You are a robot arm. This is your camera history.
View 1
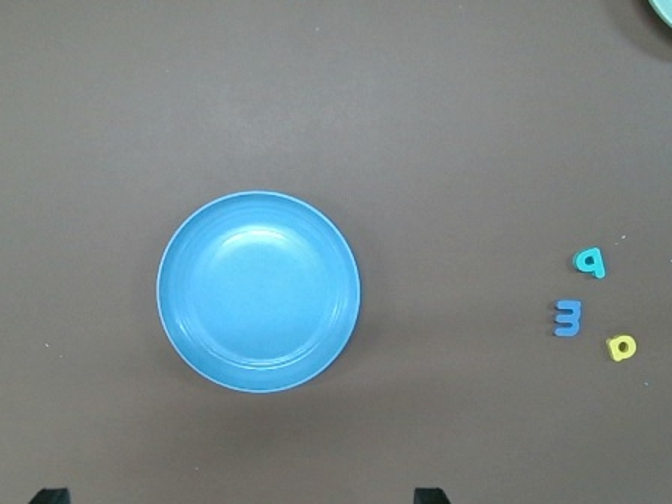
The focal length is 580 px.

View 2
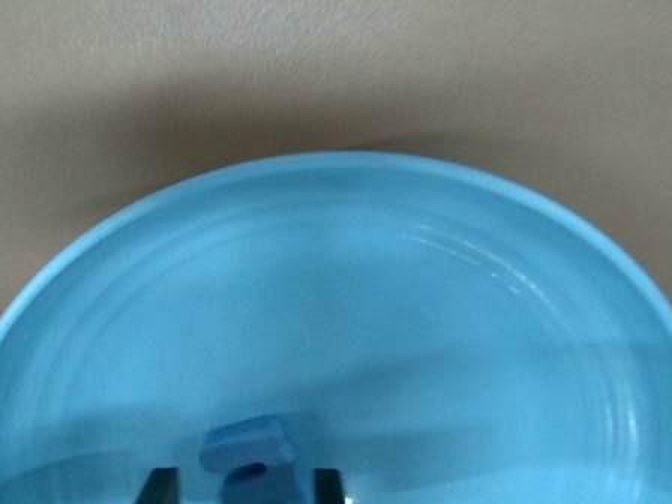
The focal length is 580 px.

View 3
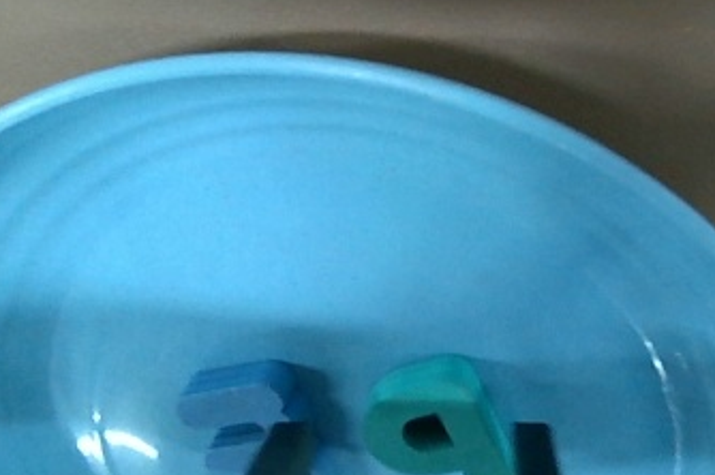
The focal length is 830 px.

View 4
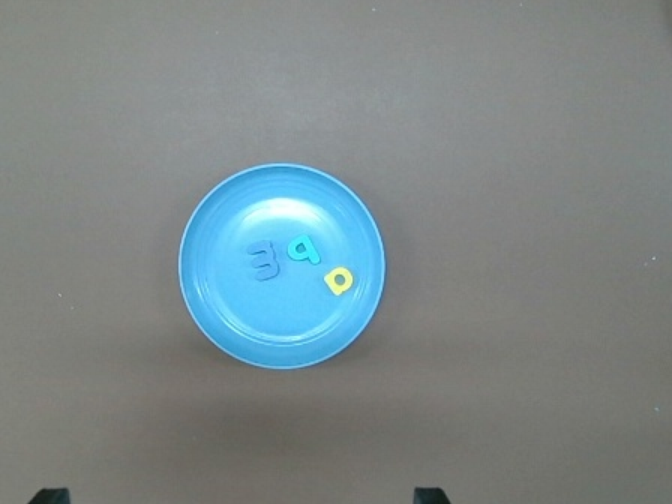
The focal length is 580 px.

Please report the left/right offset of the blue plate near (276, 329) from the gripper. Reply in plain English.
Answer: I need to move sideways to line up with the blue plate near (276, 329), and the move is 0.6 cm right.
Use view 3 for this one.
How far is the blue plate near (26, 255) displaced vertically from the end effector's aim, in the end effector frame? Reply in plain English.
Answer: In the gripper frame, the vertical correction needed to align with the blue plate near (26, 255) is 4.5 cm up.
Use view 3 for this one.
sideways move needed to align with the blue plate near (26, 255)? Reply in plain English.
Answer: The arm's lateral step to align the jaws with the blue plate near (26, 255) is 6.9 cm left.
